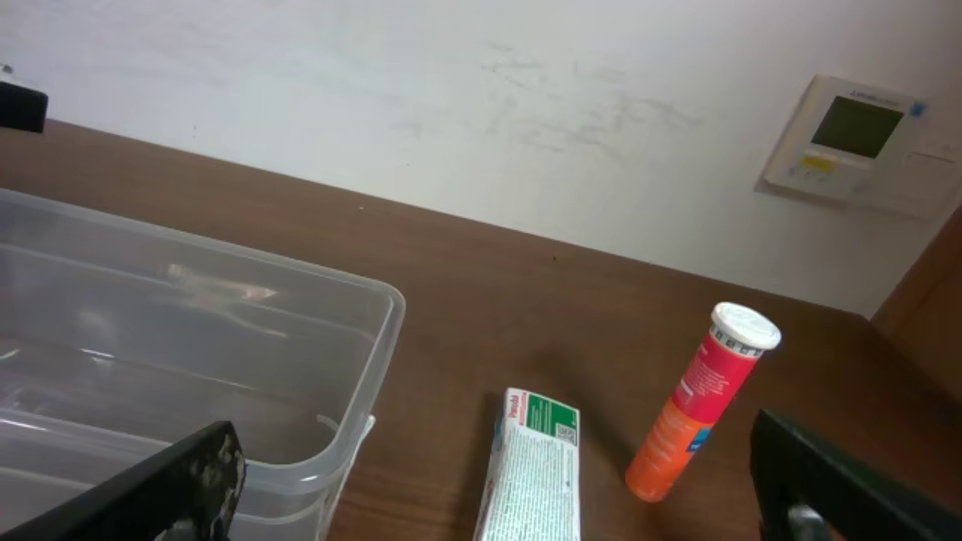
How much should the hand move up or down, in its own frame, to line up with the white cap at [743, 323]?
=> down 0.059 m
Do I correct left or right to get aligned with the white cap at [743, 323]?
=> right
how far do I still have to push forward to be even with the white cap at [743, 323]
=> about 0.146 m
